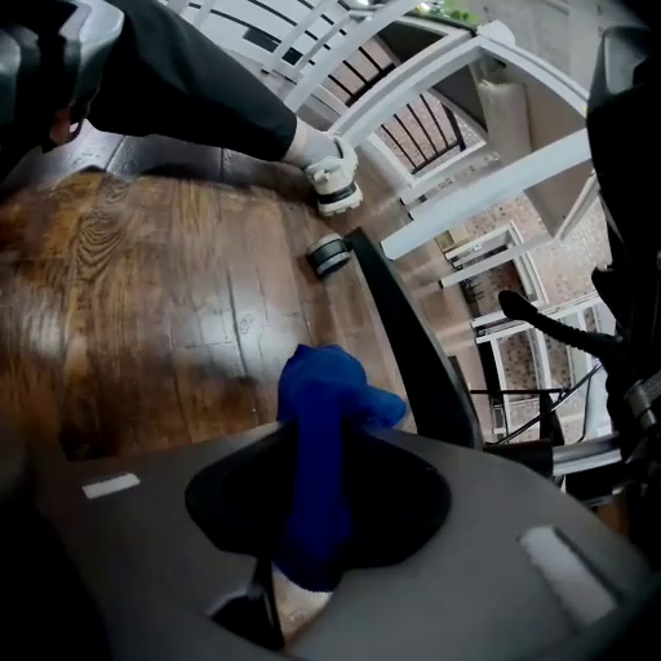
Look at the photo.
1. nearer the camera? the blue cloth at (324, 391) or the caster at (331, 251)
the blue cloth
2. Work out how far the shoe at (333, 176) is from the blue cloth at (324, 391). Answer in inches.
about 14.7 in
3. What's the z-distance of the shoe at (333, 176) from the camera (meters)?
about 0.305 m
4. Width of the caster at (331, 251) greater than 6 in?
nope
